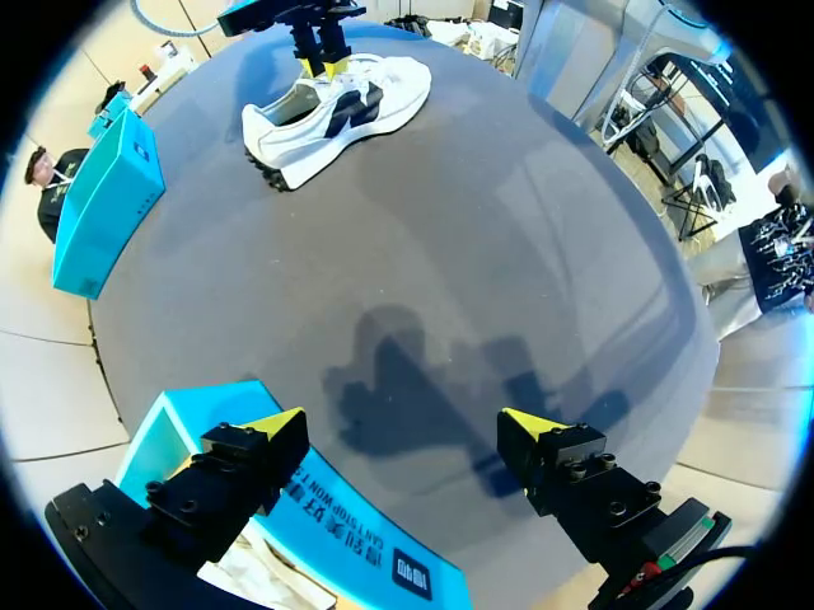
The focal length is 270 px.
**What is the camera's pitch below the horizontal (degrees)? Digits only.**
80

